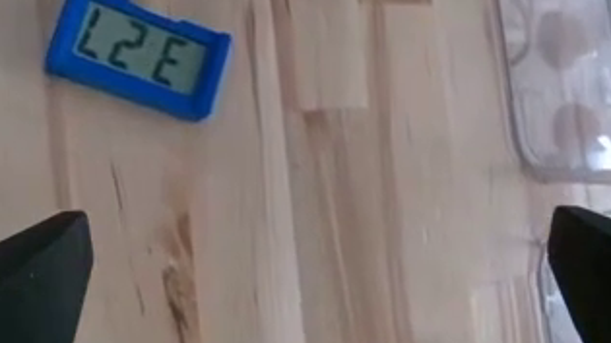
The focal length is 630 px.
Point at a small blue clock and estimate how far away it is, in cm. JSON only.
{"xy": [130, 53], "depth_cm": 23.1}
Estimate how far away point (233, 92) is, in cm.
25.9
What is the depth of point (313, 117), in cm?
27.3
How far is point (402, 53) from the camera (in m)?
0.298
